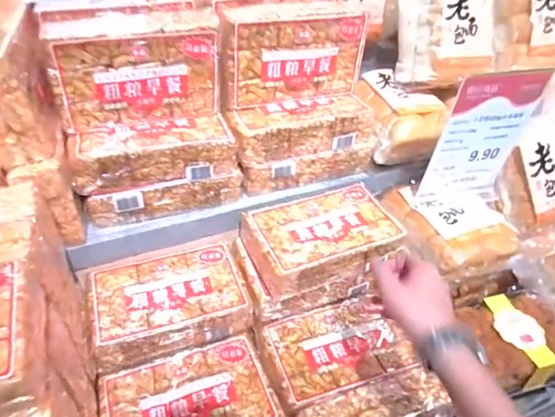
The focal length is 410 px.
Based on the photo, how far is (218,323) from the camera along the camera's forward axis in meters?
0.61

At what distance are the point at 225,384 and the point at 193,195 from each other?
0.28 metres

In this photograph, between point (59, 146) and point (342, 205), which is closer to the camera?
point (59, 146)

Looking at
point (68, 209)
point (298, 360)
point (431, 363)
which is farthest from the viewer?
point (298, 360)

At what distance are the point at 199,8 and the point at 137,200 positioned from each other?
0.30 metres

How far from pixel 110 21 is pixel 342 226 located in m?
0.46

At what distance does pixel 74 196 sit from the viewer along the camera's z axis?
54.8 centimetres

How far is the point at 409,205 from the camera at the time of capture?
0.70m

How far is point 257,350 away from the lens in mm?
645

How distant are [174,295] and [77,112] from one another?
29.7 cm

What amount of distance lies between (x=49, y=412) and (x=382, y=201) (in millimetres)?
575

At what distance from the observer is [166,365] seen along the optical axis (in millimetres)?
593

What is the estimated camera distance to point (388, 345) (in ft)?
2.15

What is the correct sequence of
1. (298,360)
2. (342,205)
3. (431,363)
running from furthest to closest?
(342,205) > (298,360) > (431,363)

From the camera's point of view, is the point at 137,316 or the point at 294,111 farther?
the point at 294,111

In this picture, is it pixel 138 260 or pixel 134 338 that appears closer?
pixel 134 338

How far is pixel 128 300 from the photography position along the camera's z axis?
59.5 cm

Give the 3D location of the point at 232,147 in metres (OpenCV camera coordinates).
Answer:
(-0.068, -0.091, 0.620)

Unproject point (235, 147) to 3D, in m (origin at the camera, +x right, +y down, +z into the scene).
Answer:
(-0.065, -0.092, 0.622)

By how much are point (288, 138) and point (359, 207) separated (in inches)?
6.53

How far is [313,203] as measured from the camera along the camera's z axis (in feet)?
2.29

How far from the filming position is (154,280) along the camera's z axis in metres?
0.63

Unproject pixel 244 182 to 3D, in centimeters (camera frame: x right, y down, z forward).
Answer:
(-5.4, -4.2, 66.6)
